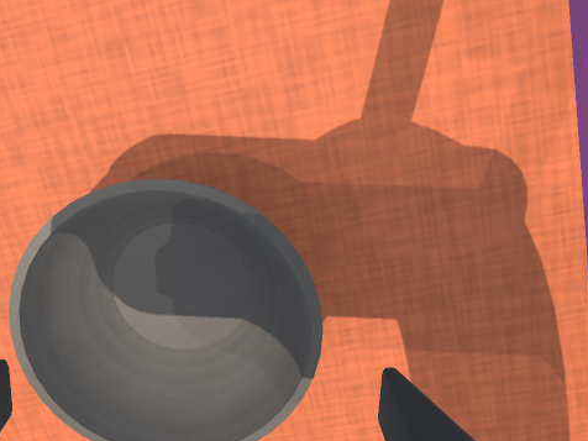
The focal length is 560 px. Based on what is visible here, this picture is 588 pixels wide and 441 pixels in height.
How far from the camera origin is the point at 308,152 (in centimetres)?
18.0

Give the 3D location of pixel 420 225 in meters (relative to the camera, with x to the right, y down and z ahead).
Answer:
(0.042, 0.002, 0.189)

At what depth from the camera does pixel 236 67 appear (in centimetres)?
17.1

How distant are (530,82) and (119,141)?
0.130 metres

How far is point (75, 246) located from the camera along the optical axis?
0.170 m

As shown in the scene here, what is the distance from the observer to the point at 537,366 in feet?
0.680

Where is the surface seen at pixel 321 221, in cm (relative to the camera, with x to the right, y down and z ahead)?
(0.9, 0.0, 18.8)

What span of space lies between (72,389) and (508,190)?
0.153 meters

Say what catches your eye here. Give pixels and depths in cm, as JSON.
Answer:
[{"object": "bowl", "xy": [166, 320], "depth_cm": 19.3}]

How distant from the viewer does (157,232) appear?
0.183 metres

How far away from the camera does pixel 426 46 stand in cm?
17.1

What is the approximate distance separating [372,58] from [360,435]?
13.6 centimetres

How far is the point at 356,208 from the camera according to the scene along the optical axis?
0.612 feet

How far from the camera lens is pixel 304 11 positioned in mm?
167

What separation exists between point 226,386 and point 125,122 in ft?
0.306
